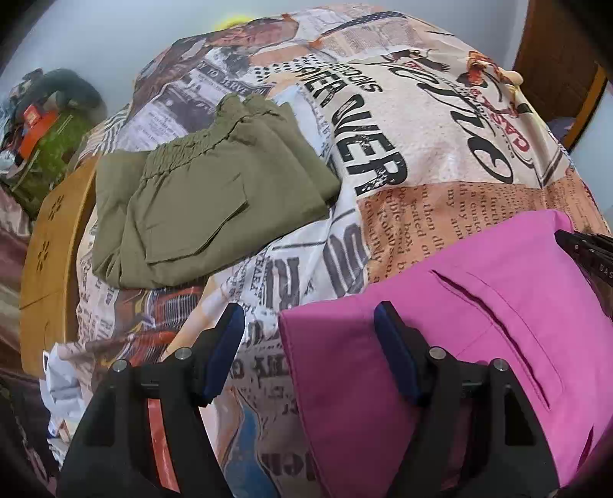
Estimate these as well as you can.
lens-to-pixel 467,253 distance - 5 in
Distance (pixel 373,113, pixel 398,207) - 4 in
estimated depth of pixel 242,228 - 7 in
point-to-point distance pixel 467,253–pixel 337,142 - 5 in
